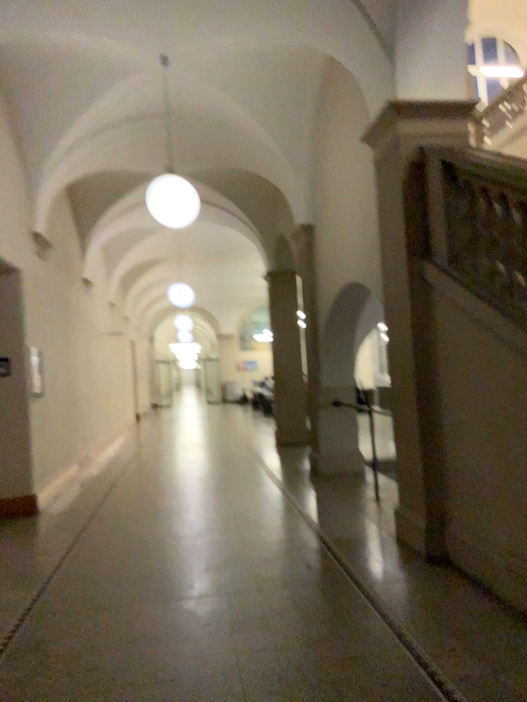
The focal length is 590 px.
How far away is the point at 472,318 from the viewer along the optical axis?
3.67 metres

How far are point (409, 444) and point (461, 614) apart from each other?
1.30m

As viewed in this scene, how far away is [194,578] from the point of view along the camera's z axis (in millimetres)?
4062

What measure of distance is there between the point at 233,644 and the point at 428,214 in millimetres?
3064

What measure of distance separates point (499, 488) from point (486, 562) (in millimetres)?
504

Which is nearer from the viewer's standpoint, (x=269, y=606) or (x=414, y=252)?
(x=269, y=606)

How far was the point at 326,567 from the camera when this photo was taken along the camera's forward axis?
13.7 ft

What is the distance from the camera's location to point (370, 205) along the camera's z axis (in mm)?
4988

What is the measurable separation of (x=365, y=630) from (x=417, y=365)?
1.91m

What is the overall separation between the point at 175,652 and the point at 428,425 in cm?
228

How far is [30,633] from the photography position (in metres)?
3.33

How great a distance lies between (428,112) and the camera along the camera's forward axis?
4.33m

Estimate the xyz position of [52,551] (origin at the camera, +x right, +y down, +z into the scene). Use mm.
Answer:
(-1700, 1683, 4766)

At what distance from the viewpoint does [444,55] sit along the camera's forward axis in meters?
4.30

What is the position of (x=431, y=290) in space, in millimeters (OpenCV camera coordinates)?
(1202, -376, 4199)

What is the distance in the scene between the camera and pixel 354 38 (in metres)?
4.67

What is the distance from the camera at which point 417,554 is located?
4.35 metres

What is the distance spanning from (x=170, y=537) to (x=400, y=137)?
374 centimetres

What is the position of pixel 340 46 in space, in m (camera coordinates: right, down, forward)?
(0.63, -2.39, 4.74)
